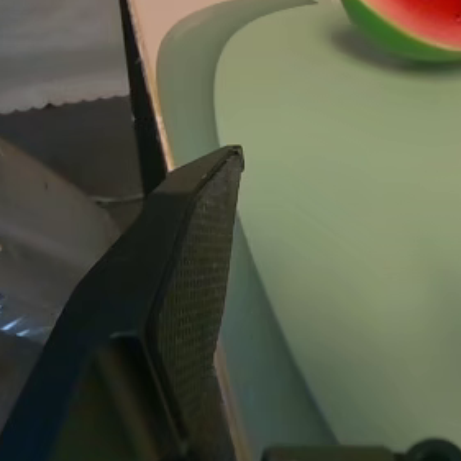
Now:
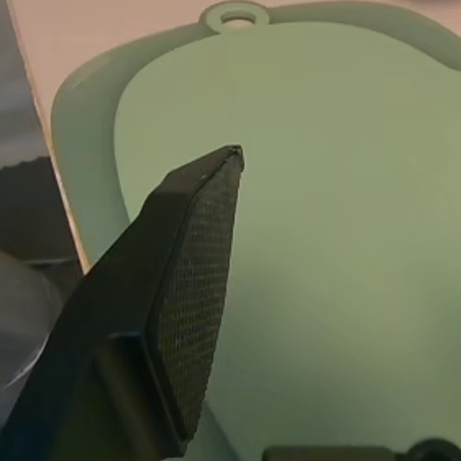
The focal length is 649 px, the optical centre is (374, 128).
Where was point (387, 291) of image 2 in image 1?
out of view
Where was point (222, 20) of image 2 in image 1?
out of view
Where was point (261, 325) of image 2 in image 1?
[342, 288]
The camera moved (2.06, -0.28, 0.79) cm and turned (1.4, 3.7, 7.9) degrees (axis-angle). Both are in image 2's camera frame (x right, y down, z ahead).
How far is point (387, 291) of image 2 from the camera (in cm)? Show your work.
Same point in image 1: out of view, so can't triangulate
Depth by eye ≈ 23.5 cm
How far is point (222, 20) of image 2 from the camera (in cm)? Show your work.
Same point in image 1: out of view, so can't triangulate
Depth by eye ≈ 35.9 cm
